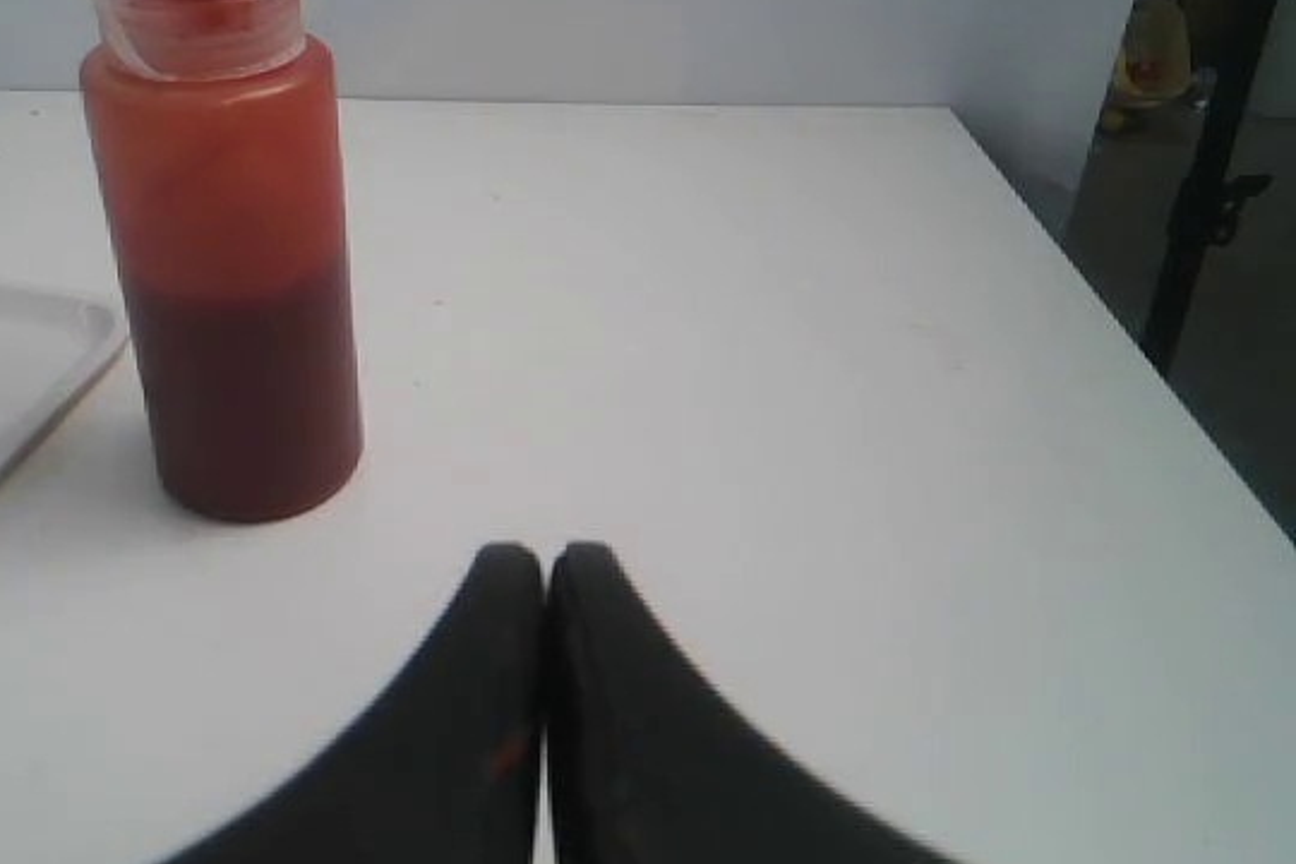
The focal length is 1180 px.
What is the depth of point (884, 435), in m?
0.432
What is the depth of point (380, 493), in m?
0.397
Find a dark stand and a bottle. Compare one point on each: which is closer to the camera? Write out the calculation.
Dark stand: at (1215, 145), depth ≈ 74.0 cm
Bottle: at (226, 229), depth ≈ 32.3 cm
Compare the depths: 32.3 < 74.0
Closer to the camera: bottle
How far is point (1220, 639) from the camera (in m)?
0.353
